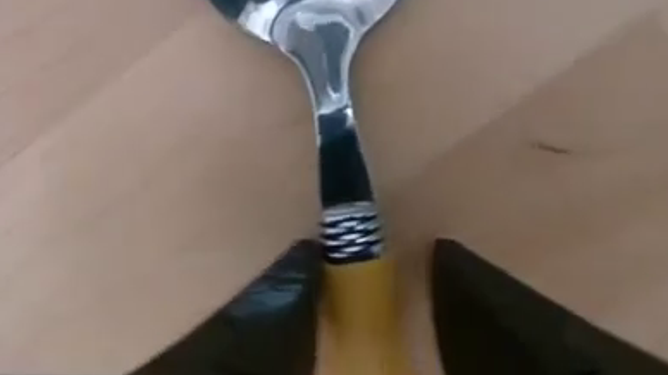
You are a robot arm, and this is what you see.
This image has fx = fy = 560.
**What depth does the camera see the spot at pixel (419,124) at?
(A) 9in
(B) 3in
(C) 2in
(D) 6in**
B

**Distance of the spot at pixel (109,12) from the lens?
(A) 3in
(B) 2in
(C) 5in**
A

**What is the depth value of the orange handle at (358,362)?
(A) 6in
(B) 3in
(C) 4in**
C

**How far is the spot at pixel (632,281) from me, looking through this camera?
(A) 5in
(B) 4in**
B

